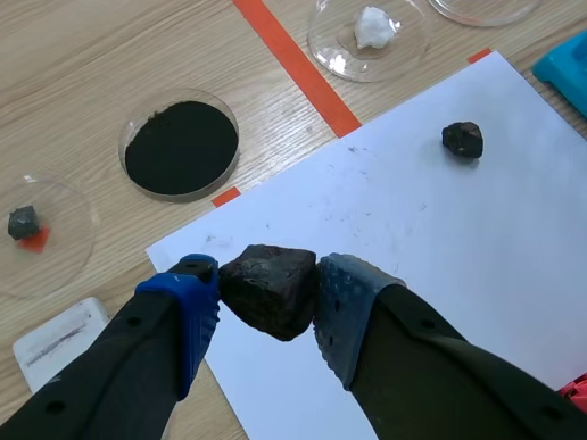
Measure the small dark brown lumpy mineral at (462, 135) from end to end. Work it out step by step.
Actual size ≈ 2.2 cm
Endpoints: (462, 122), (462, 156)
Size in the image = 156 - 122 = 34 px
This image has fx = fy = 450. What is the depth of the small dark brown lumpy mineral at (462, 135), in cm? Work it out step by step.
Depth = focal length * actual size / size in the image = 450 * 2.2 / 34 = 29.1 cm
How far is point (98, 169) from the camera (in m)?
0.332
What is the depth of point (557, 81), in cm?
30.7
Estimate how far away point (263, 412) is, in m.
0.271
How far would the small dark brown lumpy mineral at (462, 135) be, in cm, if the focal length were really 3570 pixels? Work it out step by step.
Depth = focal length * actual size / size in the image = 3570 * 2.2 / 34 = 231.0 cm
